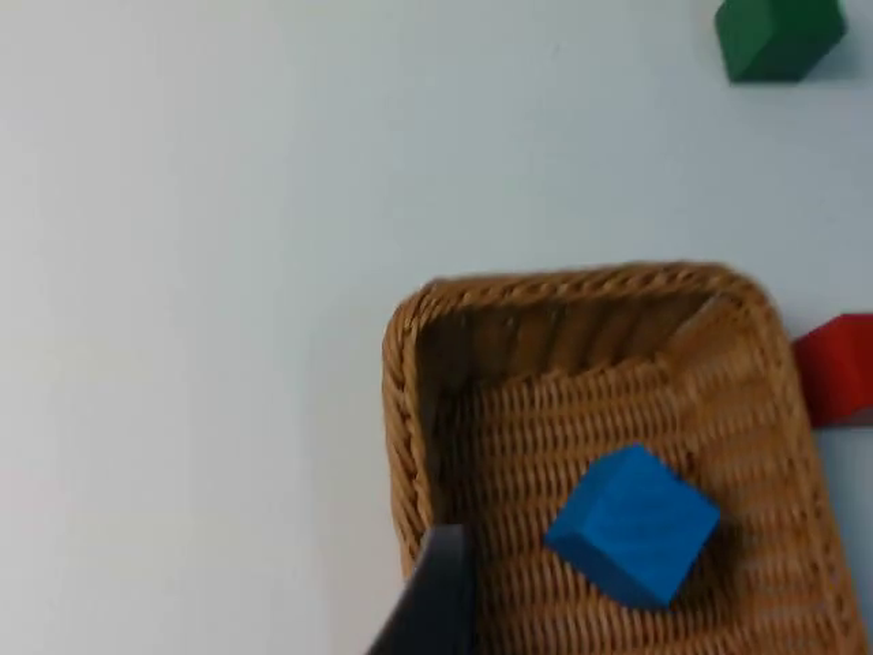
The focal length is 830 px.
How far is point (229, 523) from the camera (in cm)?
39.5
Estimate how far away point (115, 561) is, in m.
0.381
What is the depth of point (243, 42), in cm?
47.7
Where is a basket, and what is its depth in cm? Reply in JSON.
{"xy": [411, 411], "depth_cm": 36.1}
